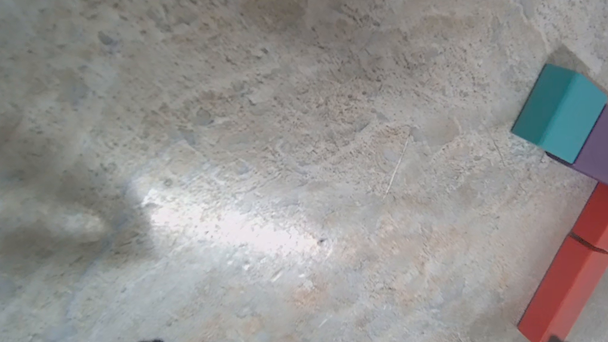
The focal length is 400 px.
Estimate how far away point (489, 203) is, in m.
0.177
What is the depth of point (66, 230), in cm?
9.8
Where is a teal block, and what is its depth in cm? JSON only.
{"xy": [561, 115], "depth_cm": 15.4}
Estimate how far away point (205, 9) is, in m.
0.095
